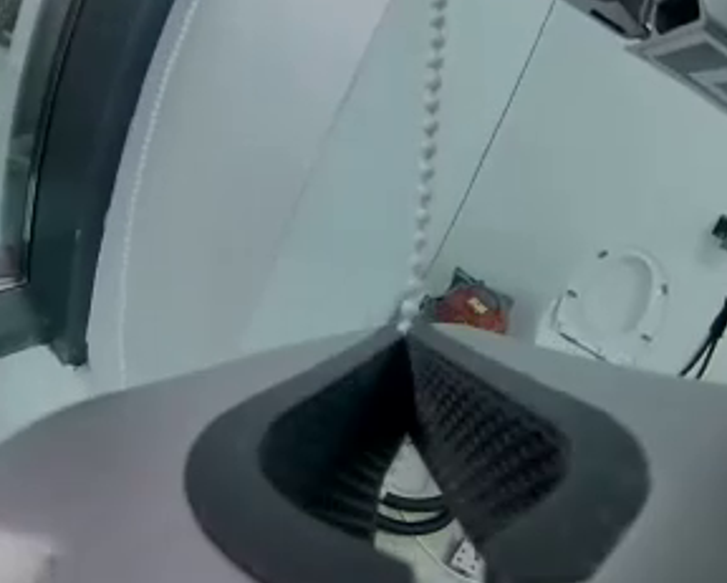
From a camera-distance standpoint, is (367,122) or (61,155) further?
(61,155)

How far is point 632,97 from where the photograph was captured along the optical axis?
1157 millimetres

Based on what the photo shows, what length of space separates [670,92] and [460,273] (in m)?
1.19

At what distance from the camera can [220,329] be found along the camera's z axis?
0.36 metres

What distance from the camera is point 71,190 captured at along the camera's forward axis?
37.2cm

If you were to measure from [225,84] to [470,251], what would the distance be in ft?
4.73

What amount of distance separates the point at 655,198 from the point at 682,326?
23.61 inches

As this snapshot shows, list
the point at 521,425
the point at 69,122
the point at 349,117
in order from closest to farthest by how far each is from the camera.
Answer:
1. the point at 521,425
2. the point at 349,117
3. the point at 69,122

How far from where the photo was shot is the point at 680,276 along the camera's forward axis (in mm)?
1351

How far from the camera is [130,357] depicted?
46.8 centimetres

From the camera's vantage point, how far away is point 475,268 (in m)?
1.62

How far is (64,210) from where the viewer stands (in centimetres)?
39.1

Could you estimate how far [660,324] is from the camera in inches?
55.76

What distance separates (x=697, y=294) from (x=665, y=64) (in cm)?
181.1

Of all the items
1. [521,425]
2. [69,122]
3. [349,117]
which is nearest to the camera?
[521,425]

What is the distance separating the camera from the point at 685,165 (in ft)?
3.92

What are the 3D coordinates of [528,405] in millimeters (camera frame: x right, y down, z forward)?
(31, 23, 73)

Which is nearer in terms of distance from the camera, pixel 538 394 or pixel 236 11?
pixel 538 394

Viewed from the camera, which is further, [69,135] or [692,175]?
[692,175]

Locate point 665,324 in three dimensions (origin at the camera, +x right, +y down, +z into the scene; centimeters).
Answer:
(127.5, 24.0, 144.0)

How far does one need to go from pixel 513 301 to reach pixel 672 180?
84.5cm

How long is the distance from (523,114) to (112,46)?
1.44m

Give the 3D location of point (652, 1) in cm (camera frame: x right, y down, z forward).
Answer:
(9.8, -8.8, 7.9)
